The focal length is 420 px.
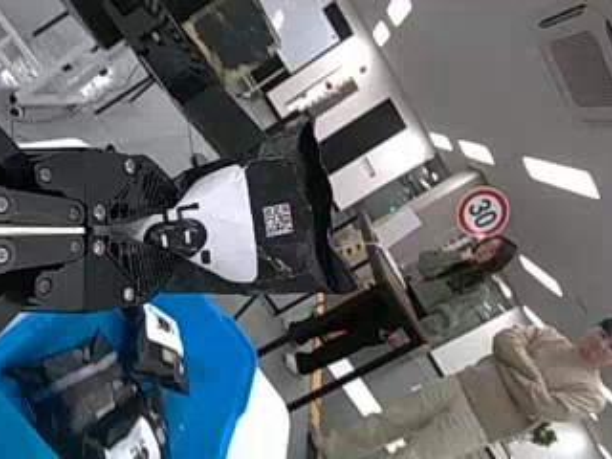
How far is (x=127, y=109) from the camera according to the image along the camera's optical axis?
2.79 m

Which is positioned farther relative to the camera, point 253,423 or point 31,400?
point 253,423

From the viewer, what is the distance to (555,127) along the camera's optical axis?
342.3 cm

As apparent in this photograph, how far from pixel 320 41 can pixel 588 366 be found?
5.25 metres

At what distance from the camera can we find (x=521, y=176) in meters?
4.50

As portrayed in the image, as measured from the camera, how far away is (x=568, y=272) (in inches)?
183.84

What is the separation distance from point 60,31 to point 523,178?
172.54 inches

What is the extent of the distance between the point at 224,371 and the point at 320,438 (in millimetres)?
2262

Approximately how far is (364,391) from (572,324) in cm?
328.0

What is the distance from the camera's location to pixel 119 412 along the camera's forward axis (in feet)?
1.22

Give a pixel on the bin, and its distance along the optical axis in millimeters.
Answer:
(218, 381), 571 millimeters

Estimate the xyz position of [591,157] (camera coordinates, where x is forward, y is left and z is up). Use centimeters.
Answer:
(319.3, -223.3, 56.1)

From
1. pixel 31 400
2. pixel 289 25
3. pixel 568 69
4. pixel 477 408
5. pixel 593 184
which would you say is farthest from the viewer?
pixel 289 25

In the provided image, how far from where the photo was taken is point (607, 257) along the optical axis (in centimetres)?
379.1

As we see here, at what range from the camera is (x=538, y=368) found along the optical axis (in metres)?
2.12

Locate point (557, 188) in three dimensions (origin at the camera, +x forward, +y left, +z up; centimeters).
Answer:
(393.4, -241.2, 39.6)

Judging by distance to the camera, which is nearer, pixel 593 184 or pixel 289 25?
pixel 593 184

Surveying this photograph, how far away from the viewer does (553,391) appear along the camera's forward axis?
2062 millimetres
